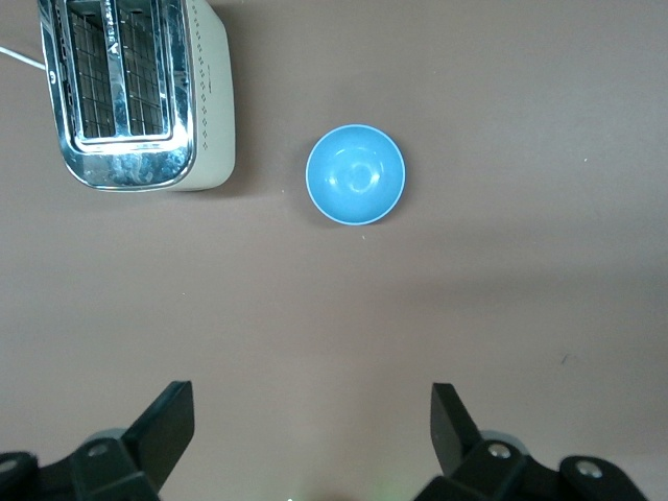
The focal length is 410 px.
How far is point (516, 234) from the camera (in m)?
0.60
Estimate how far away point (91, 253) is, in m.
0.63
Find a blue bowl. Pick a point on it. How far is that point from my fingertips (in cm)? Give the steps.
Where the fingertips would meet: at (311, 407), depth ≈ 16.4 cm
Blue bowl: at (355, 174), depth ≈ 58.2 cm
Ahead = object depth − fingertip depth = 58.2 − 16.4 = 41.8 cm
Right of the fingertips ≈ 3.6 cm
Down from the fingertips ≈ -17.7 cm
Distance = √(ahead² + right² + down²) = √(41.8² + 3.6² + (-17.7)²) = 45.5 cm
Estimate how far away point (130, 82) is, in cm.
44.1
